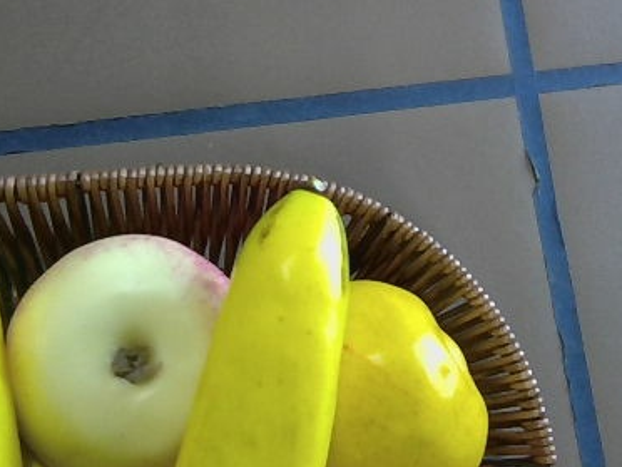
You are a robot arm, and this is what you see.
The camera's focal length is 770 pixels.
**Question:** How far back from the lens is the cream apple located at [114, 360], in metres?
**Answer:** Estimated at 0.225 metres.

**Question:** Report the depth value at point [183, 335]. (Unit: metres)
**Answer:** It's roughly 0.228 metres from the lens.

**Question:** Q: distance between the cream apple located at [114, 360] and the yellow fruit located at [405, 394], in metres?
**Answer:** Straight line: 0.085 metres.

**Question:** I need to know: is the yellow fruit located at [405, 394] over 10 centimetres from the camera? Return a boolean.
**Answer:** True

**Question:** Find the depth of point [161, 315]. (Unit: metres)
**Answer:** Roughly 0.230 metres from the viewpoint.

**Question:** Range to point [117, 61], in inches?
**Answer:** 12.2 inches or so.

